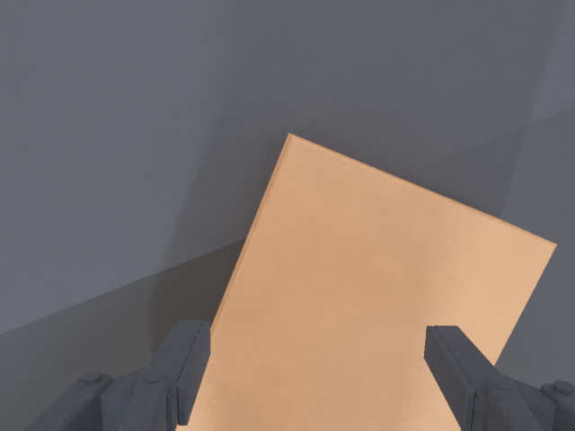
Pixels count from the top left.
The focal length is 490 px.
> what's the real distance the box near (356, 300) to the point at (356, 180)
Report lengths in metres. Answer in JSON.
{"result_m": 0.045}
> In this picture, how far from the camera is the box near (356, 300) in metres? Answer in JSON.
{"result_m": 0.183}
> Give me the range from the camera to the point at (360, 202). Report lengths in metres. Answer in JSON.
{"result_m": 0.176}
